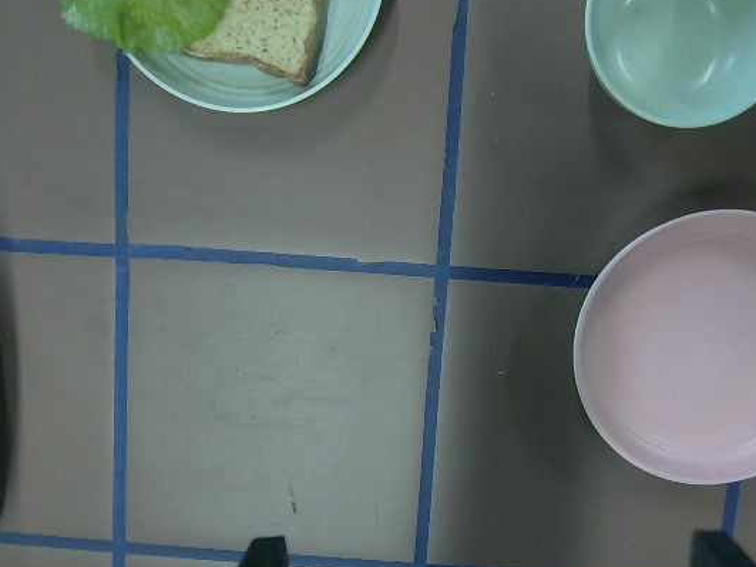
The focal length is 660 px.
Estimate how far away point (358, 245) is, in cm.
49.3
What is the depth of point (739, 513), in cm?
52.1
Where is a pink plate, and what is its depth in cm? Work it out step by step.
Location: (719, 326)
Edges: (716, 211), (716, 482)
Size in pixels = 482 − 211 = 271 px
True size ≈ 20.3 cm
Depth = focal length × true size ÷ size in pixels = 660 × 20.3 ÷ 271 = 49.4 cm
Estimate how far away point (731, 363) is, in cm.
50.0
